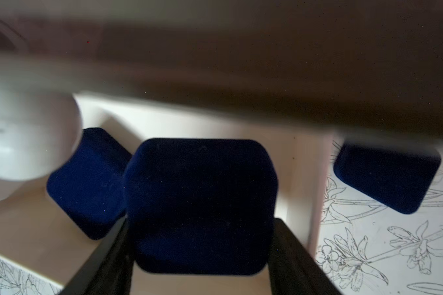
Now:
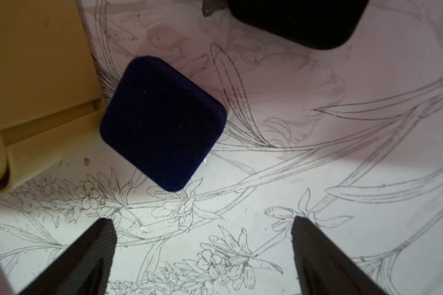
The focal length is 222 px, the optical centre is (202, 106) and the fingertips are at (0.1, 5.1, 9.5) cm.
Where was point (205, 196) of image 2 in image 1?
[343, 202]
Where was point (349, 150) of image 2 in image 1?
out of view
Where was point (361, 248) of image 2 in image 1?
out of view
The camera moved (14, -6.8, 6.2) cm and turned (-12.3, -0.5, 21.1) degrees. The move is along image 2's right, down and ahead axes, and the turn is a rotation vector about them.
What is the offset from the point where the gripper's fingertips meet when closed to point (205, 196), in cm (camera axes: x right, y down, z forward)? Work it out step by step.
Match in image 1: (343, 202)
Lens distortion: small
Without the rotation = (343, 202) rotated by (12.3, 0.5, -21.1) degrees = (356, 97)
Disparity in x = 356 - 205 = 151 px
Pixels from centre = 356 - 202 = 154 px
Depth = (focal length × move right - pixels from centre × move ahead) / disparity = (222 × 14 - 154 × 6.2) / 151 = (3108 - 954.8) / 151 = 2153.2 / 151 = 14.3 cm
Right of the camera ≈ 0.2 cm
Down from the camera ≈ 5.4 cm
From the fingertips = (right, down, depth) - fingertips = (0.2, 5.4, 14.3) - (0.1, 5.1, 9.5) = (0.1, 0.3, 4.8) cm
Between the fingers? no
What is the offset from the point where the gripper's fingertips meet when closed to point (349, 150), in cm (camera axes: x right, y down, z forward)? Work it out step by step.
Match in image 1: out of view, so can't triangulate
Estimated depth ≈ 11.7 cm
Right of the camera = (x - centre x) × depth / focal length = (349 - 202) × 11.7 / 222 = 7.7 cm
Down from the camera = (y - centre y) × depth / focal length = (150 - 106) × 11.7 / 222 = 2.3 cm
From the fingertips = (right, down, depth) - fingertips = (7.7, 2.3, 11.7) - (0.1, 5.1, 9.5) = (7.6, -2.8, 2.2) cm
Between the fingers? no
